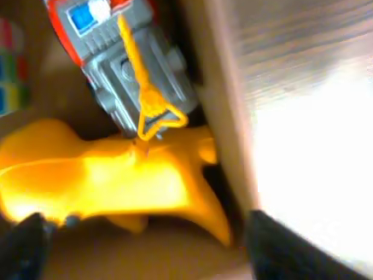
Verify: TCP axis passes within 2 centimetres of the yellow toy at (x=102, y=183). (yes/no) no
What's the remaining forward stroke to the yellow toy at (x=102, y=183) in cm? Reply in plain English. Around 5.7 centimetres forward.
